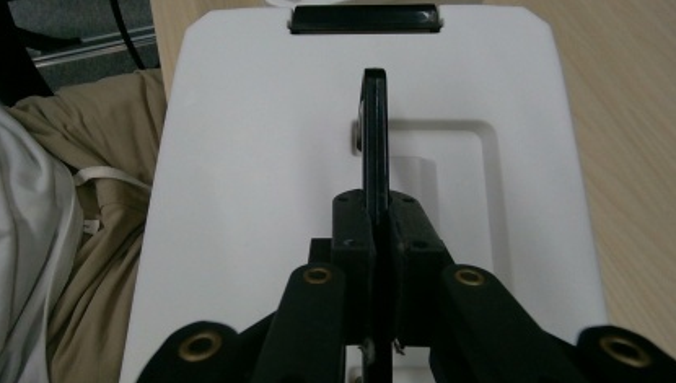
**Question:** What depth would a depth sensor at the camera report for pixel column 347, row 157?
**Answer:** 15.3 cm.

**Question:** please estimate depth for pixel column 113, row 52
**Answer:** 120.8 cm.

**Question:** How much distance separates the camera from pixel column 294, row 250?
**Answer:** 13.7 cm.

**Question:** please estimate depth for pixel column 72, row 43
**Answer:** 118.7 cm.

**Question:** Guess how far pixel column 409, row 302 is from the lens.
**Answer:** 7.6 cm.

**Question:** I'd like the distance from the camera to pixel column 204, row 312.
**Answer:** 12.6 cm.

**Question:** how far is it pixel column 347, row 157 to pixel column 204, row 312
**Answer:** 8.3 cm.

**Question:** Pixel column 72, row 43 is how far from pixel column 113, row 52?
**Answer:** 13.0 cm.

